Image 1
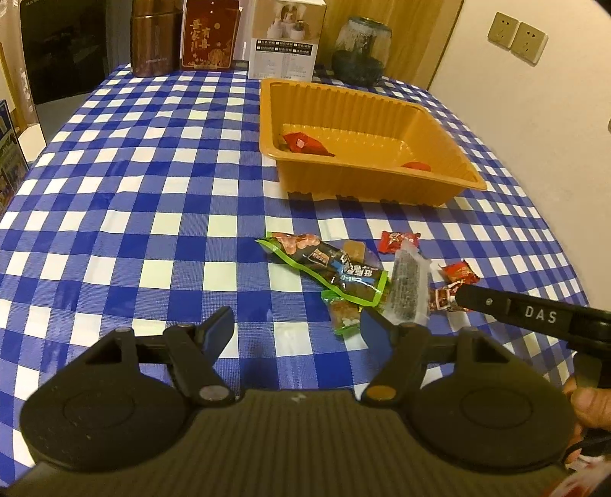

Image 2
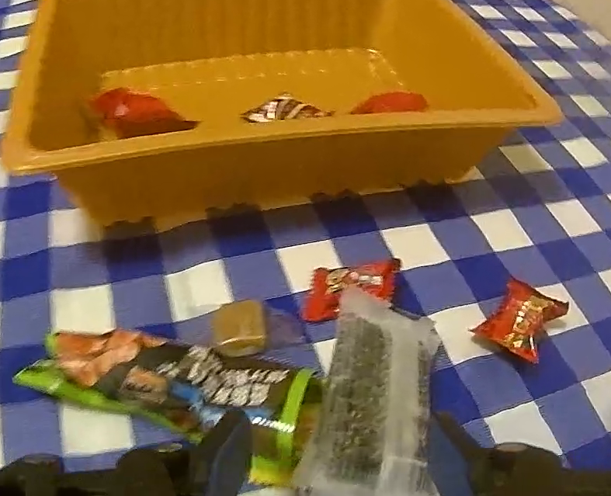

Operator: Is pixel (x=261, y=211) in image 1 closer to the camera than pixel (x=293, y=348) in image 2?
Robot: nope
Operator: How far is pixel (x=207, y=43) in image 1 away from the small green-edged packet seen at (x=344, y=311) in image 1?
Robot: 555 mm
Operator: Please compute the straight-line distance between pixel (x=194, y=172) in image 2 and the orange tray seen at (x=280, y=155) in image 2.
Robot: 40 mm
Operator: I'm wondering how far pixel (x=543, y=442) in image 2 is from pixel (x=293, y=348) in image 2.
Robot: 112 mm
